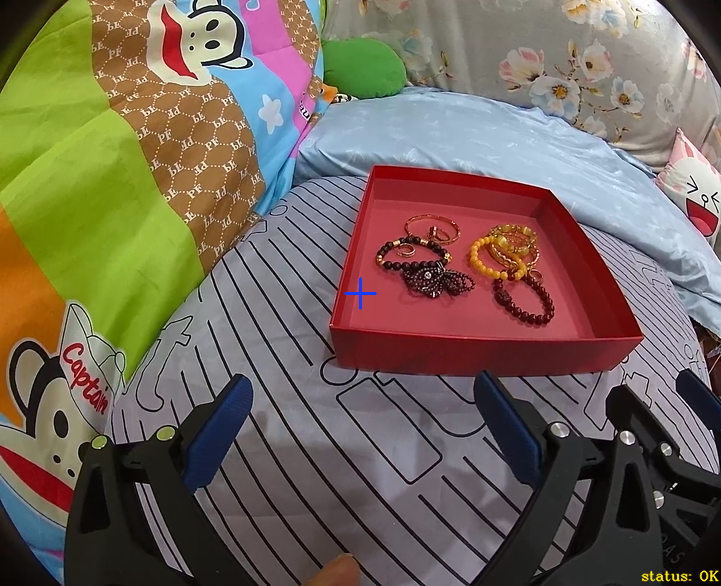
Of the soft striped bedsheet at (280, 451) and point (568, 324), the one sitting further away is point (568, 324).
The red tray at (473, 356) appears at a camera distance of 15.7 centimetres.
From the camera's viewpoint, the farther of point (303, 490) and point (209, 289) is point (209, 289).
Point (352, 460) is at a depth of 14.5 centimetres.
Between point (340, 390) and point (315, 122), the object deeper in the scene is point (315, 122).
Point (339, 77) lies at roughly 68.6 centimetres from the camera.
